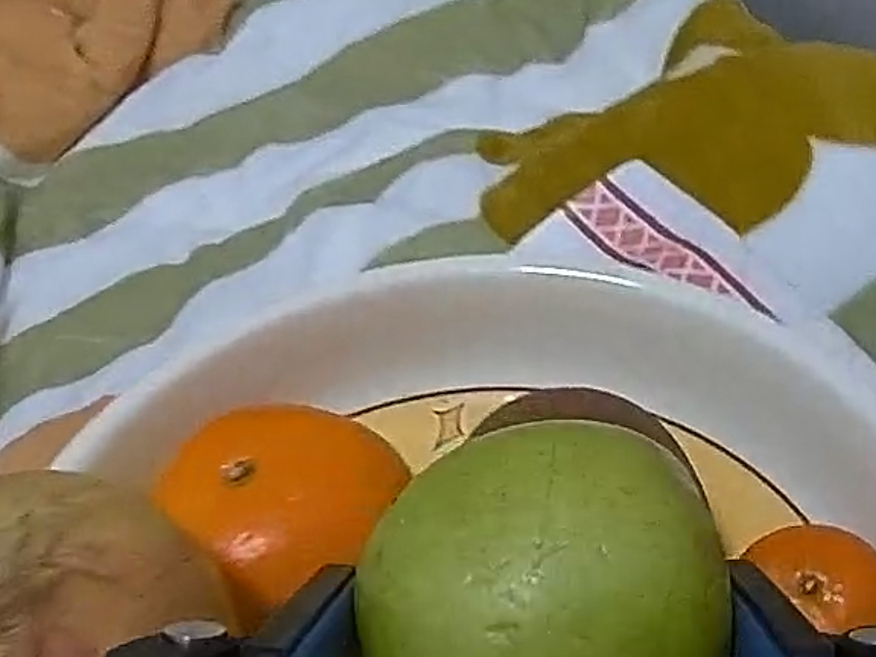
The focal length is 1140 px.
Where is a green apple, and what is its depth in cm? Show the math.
Pixel: (548, 580)
Endpoints: (358, 627), (727, 603)
Size in the image = √((727 - 358)² + (627 - 603)²) = 370 px
Real size ≈ 4.4 cm
Distance from the camera = focal length · real size / size in the image = 1140 · 4.4 / 370 = 13.6 cm
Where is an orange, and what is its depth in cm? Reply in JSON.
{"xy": [279, 491], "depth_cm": 20.8}
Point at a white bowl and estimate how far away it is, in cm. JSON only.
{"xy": [802, 409], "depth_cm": 24.2}
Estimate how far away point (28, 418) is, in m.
0.53
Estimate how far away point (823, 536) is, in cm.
20.8
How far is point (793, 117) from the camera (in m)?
0.48
